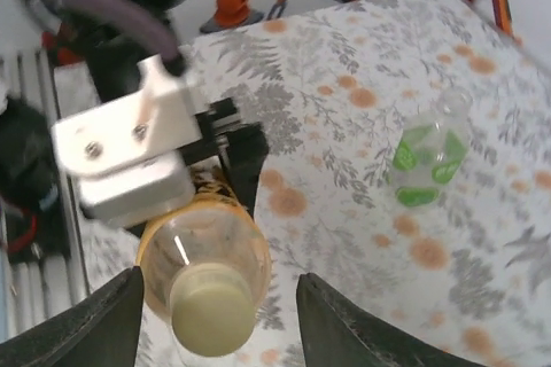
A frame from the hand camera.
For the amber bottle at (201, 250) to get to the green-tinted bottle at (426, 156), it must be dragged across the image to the right.
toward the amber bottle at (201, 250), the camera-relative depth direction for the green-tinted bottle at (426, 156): closer
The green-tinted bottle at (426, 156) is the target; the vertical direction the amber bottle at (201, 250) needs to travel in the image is up.
